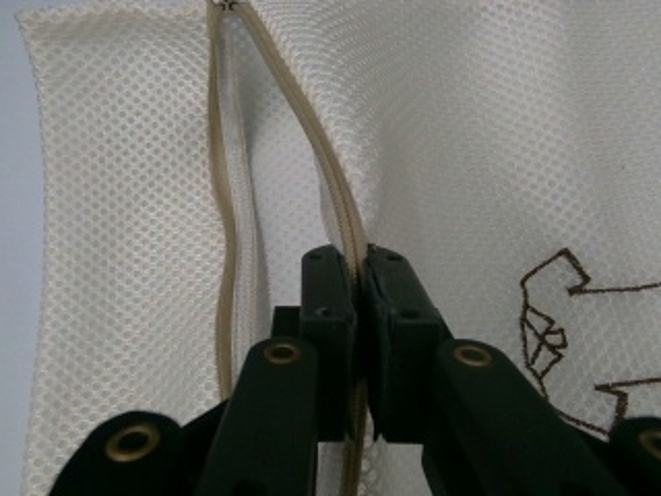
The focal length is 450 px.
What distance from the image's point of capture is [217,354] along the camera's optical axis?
0.155 m

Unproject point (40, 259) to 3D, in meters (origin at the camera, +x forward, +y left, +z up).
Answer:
(0.175, 0.118, -0.005)

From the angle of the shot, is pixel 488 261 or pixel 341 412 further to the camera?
pixel 488 261

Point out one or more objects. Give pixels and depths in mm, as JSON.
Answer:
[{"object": "open zipper", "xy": [337, 197], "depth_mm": 118}]

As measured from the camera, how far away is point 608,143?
177 millimetres

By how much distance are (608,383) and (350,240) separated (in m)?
0.108

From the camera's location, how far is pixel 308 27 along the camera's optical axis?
150 millimetres

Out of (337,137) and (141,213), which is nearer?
(337,137)

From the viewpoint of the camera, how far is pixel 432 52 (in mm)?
191

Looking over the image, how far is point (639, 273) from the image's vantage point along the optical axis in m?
0.164

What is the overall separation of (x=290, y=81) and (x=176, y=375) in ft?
0.345

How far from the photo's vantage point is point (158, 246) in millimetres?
169

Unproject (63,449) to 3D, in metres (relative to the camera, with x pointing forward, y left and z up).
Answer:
(0.143, 0.088, -0.067)

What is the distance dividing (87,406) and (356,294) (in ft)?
0.366

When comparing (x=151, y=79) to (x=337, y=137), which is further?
(x=151, y=79)

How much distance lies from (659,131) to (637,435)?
0.542ft

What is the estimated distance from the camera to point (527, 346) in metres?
0.157

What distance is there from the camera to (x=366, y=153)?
12.9cm
